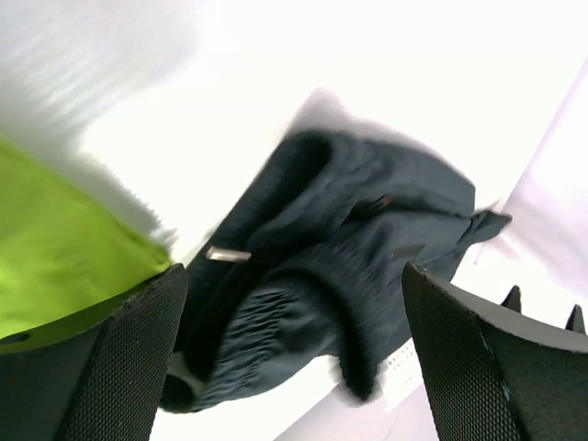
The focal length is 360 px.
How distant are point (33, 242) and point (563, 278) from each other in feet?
2.279

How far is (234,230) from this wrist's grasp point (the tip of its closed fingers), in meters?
0.039

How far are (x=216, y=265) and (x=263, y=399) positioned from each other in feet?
1.203

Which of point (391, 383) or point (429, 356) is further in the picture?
point (391, 383)

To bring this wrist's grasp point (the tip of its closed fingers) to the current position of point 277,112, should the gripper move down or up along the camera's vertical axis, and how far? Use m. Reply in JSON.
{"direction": "up", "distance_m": 0.062}

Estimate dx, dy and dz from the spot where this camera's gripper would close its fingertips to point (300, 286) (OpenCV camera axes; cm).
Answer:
(0.5, 1.2, 1.7)

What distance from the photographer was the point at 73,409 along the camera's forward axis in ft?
0.238

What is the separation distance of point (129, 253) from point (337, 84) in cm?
10.9

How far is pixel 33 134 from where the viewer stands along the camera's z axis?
100 mm

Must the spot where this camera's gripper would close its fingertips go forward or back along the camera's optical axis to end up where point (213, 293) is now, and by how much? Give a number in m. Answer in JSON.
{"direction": "forward", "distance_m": 0.035}

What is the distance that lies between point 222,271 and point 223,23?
0.115 metres

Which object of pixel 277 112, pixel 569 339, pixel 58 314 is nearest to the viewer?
pixel 569 339

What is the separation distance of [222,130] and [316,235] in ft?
0.252

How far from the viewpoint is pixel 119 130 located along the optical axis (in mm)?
113

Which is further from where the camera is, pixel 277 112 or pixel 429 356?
pixel 277 112

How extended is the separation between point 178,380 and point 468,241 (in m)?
0.405

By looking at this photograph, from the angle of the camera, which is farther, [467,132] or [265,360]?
[467,132]

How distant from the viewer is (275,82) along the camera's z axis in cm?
13.6

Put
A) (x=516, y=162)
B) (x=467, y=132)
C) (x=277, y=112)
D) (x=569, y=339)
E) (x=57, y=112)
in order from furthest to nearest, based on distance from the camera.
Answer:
(x=516, y=162), (x=467, y=132), (x=277, y=112), (x=57, y=112), (x=569, y=339)

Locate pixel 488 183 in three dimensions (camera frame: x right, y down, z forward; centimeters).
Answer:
(22.2, -4.3, 40.8)

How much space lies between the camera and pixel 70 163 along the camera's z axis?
11.1 cm

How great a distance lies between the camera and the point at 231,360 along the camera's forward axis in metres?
0.171

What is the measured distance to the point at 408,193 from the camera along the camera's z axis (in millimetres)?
247

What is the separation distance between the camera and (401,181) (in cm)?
21.5

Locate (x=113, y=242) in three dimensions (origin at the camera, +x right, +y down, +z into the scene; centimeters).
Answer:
(-6.2, 0.7, 12.3)

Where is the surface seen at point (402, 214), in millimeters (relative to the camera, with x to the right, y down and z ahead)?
(76, -5, 253)

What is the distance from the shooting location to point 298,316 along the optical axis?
0.653 ft
